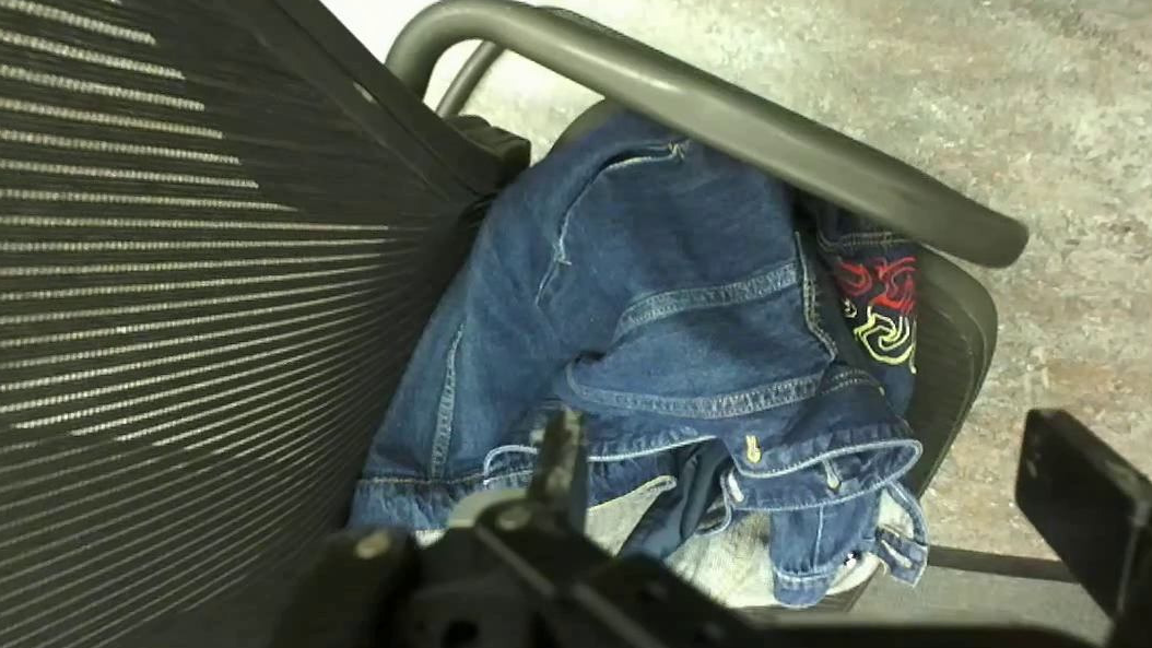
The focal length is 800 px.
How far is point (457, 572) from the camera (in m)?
0.112
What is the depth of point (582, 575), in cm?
9.6
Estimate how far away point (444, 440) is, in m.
0.652
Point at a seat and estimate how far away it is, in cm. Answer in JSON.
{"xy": [216, 193], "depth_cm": 33.5}
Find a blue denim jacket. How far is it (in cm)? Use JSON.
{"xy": [644, 308], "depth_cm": 46.3}
